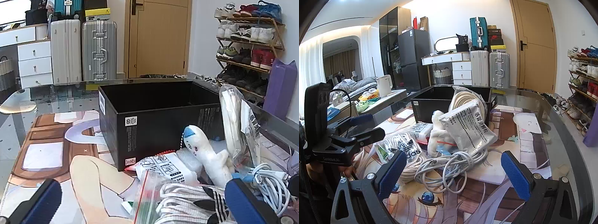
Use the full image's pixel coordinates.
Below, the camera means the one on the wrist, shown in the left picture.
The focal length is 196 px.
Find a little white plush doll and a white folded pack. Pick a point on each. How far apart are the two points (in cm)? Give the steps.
Little white plush doll: at (209, 156), depth ≈ 19.7 cm
White folded pack: at (167, 168), depth ≈ 19.7 cm
Offset across the image ≈ 4.6 cm
Depth offset = 19.7 - 19.7 = 0.0 cm
Straight-line distance = sqrt(offset across the image^2 + depth offset^2) = sqrt(4.6^2 + 0.0^2) = 4.6 cm
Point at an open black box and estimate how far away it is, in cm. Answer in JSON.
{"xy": [158, 115], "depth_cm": 21.3}
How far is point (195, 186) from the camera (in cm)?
16.1
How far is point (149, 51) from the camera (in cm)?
247.2
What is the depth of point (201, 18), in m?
2.245
